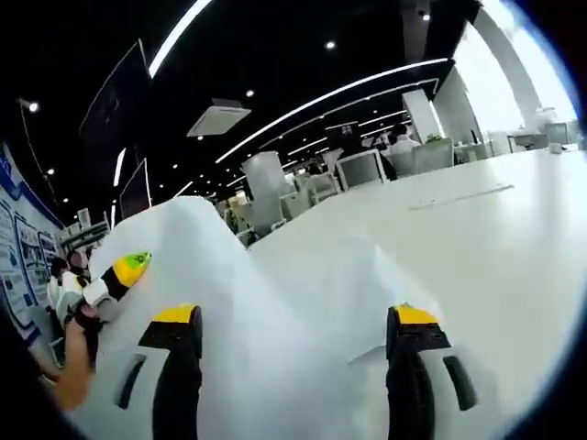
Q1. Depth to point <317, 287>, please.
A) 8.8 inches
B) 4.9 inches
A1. A

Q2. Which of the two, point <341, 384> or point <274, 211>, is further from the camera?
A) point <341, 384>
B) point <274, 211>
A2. B

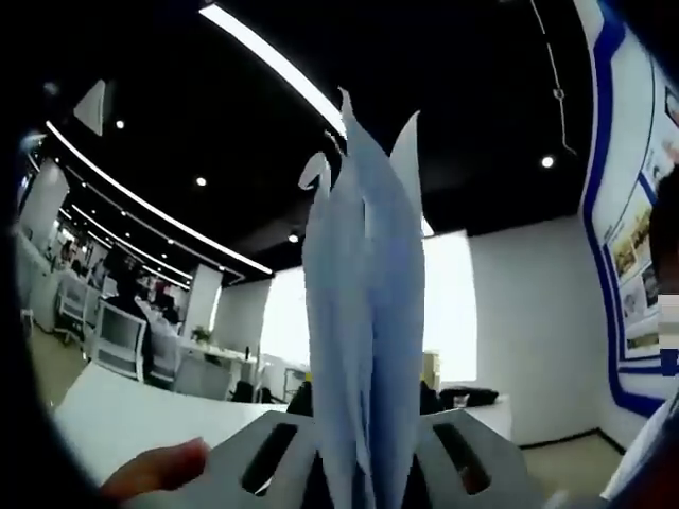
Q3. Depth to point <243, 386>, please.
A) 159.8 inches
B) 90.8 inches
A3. B

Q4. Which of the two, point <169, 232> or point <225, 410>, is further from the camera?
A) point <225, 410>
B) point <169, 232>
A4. B

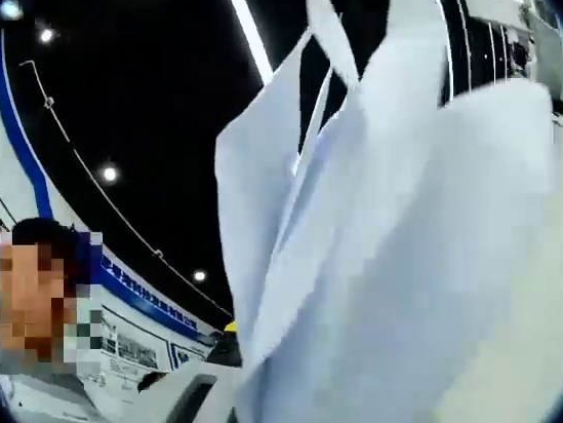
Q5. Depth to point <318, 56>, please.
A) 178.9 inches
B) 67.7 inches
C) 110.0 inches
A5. B

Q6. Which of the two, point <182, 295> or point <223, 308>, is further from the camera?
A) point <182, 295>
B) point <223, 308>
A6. B

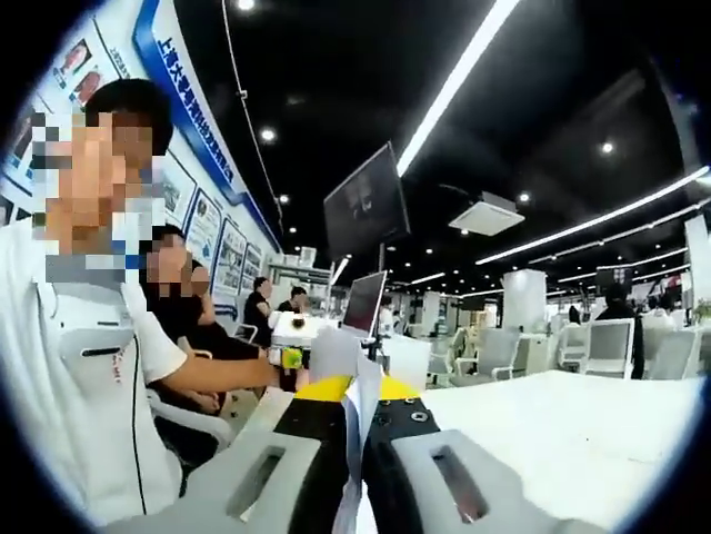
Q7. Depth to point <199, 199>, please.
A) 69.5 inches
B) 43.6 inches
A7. A

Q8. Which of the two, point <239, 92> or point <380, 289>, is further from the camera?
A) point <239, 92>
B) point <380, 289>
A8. A

